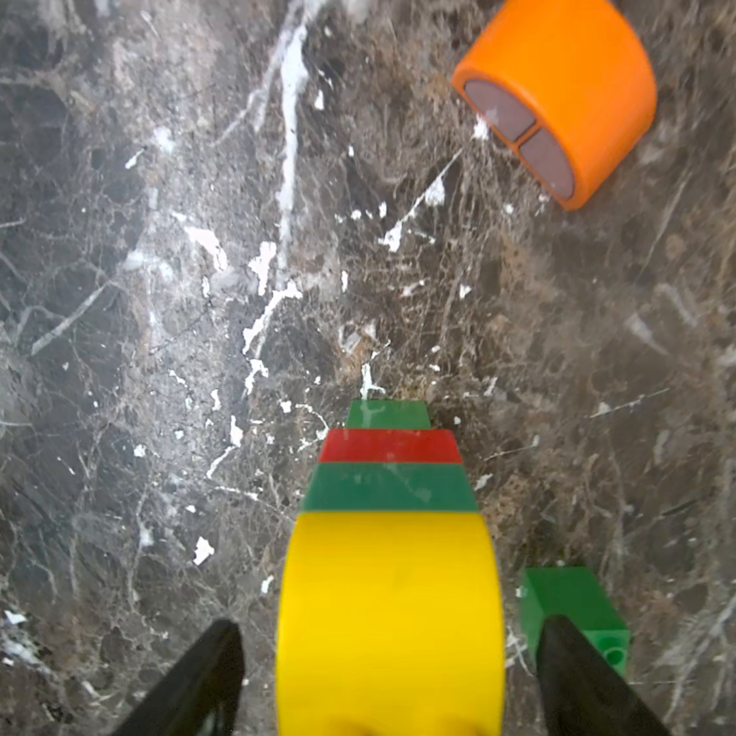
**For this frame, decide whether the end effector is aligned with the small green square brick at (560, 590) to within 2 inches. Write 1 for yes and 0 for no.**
0

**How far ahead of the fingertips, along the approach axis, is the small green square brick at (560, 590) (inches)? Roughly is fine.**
3 inches

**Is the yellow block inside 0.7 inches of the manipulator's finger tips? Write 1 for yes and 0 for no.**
0

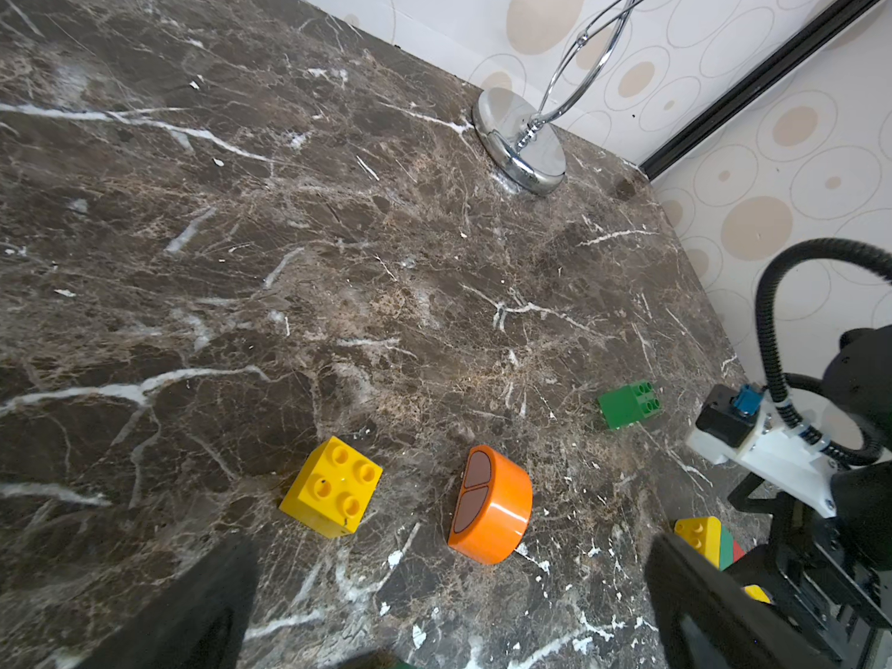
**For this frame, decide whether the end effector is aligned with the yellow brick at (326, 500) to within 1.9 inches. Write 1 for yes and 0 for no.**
0

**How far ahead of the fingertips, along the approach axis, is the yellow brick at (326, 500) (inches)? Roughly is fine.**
3 inches

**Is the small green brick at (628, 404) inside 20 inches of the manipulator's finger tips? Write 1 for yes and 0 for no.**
1

